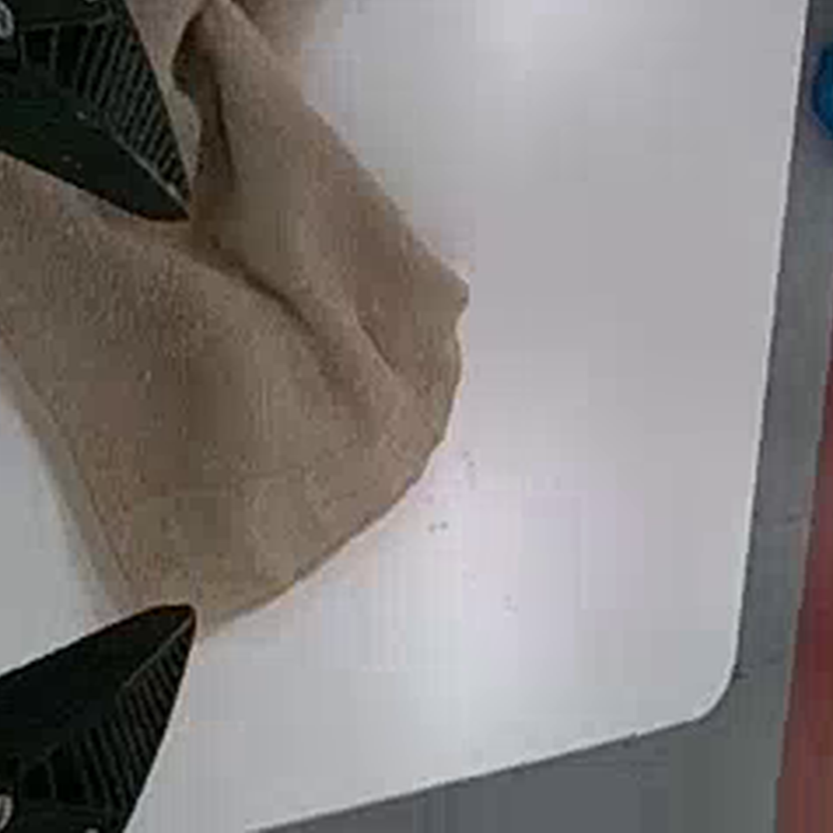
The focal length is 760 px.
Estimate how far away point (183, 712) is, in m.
0.309
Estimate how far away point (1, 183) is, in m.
0.249
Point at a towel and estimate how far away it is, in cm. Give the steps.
Position in the image: (222, 348)
Edges: (13, 390), (375, 184)
Size in the image = √((375 − 13)² + (390 − 184)²) = 417 px
True size ≈ 15.3 cm
Distance from the camera = focal length × true size / size in the image = 760 × 15.3 / 417 = 27.9 cm
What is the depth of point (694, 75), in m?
0.472
